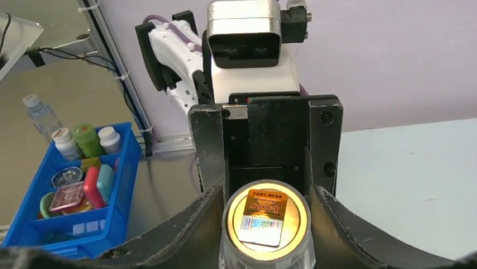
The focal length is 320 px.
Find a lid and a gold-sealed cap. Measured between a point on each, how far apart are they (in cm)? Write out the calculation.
Lid: at (243, 220), depth ≈ 14.2 cm
Gold-sealed cap: at (296, 212), depth ≈ 14.3 cm
Difference in the image plane ≈ 2.3 cm
Depth difference = 14.3 - 14.2 = 0.1 cm
Distance = √(difference in the image plane² + depth difference²) = √(2.3² + 0.1²) = 2.3 cm
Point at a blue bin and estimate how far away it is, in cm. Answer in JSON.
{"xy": [100, 230], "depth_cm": 65.4}
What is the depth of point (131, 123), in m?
0.827
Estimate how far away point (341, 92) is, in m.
0.841
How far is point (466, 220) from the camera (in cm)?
64.3
